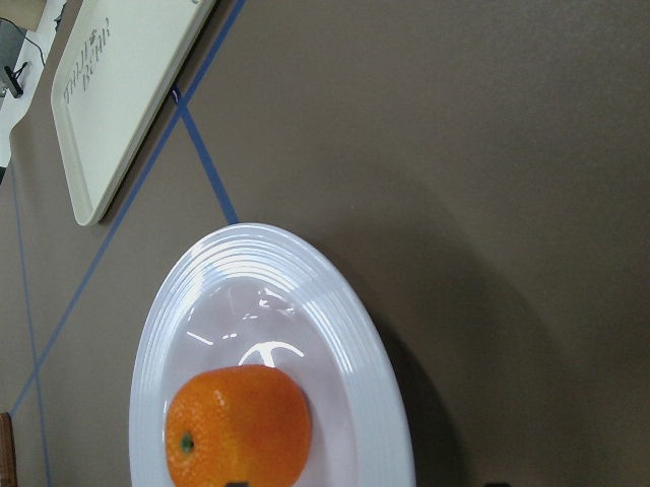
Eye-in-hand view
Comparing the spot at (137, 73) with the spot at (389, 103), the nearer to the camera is the spot at (389, 103).
